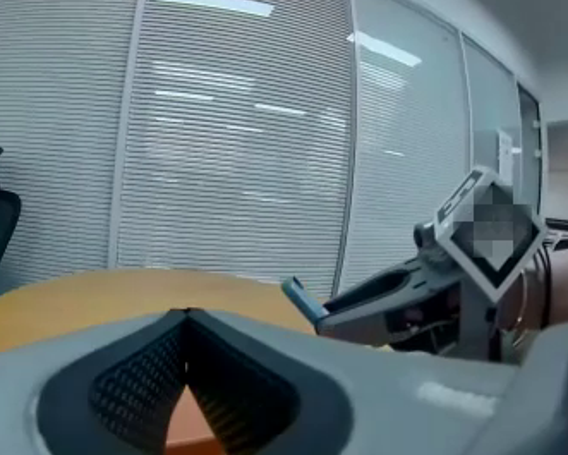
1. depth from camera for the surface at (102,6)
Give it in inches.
26.9 in.
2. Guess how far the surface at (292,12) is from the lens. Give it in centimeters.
107.6 cm.
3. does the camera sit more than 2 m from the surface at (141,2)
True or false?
False.
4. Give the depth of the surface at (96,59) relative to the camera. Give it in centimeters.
73.7 cm.
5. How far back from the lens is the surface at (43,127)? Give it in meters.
0.697 m.
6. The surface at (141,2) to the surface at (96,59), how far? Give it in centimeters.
34.1 cm.
